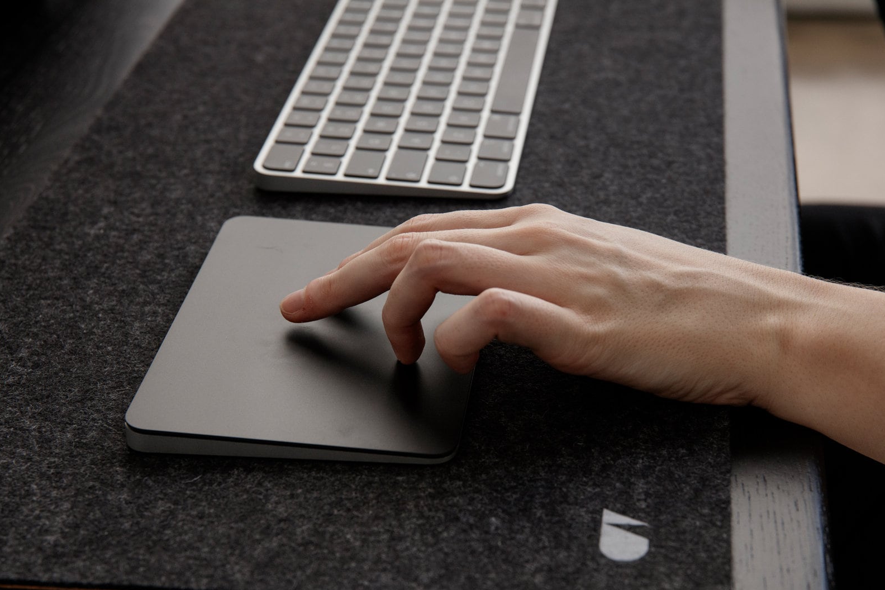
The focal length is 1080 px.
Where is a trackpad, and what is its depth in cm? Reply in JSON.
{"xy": [289, 362], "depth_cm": 39.6}
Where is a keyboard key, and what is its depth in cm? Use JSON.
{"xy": [515, 71], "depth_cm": 54.8}
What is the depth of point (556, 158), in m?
0.504
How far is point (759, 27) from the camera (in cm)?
59.6
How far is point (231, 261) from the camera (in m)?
0.442
